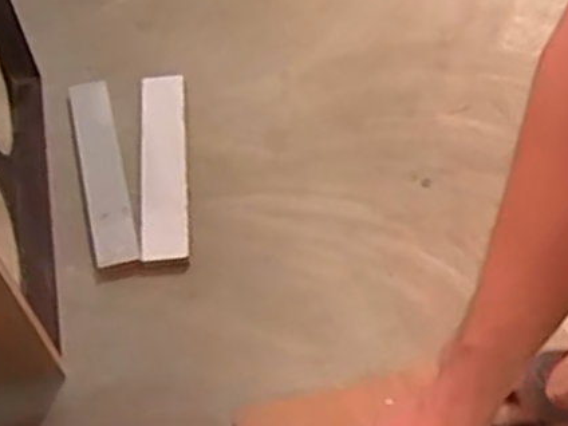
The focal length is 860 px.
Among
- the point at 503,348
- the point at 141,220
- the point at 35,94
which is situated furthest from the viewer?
the point at 35,94

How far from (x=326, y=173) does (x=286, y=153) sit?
2.95 inches

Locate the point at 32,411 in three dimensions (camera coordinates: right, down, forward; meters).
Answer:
(-0.339, 0.269, 1.142)

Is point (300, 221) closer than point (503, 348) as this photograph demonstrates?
No

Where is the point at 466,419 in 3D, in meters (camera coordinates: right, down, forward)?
(0.104, 0.117, 0.481)

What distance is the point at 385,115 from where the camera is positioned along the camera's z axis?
1419mm

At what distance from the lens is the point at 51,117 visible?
139.1 centimetres

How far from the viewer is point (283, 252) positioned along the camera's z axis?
126.9 cm

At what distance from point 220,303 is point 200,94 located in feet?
1.288

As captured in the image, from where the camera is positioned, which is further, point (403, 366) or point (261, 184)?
point (261, 184)

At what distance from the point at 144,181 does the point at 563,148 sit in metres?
1.010

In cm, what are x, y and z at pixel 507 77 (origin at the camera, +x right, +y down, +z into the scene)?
(36.8, -22.3, 143.5)

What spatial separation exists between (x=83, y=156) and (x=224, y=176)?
0.740 ft

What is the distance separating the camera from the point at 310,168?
1.365 meters

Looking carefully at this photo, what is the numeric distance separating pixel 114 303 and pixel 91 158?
261mm

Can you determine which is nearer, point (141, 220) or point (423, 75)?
point (141, 220)

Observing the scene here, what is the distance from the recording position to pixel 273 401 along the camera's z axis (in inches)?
44.79

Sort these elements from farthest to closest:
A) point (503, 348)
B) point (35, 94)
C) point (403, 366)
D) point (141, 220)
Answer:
1. point (35, 94)
2. point (141, 220)
3. point (403, 366)
4. point (503, 348)

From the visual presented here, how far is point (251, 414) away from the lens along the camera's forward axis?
1127 millimetres

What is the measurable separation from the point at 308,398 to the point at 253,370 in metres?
0.087

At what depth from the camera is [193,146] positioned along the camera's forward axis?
1.378 metres

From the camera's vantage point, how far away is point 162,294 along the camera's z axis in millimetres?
1233

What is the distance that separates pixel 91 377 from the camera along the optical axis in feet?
3.830
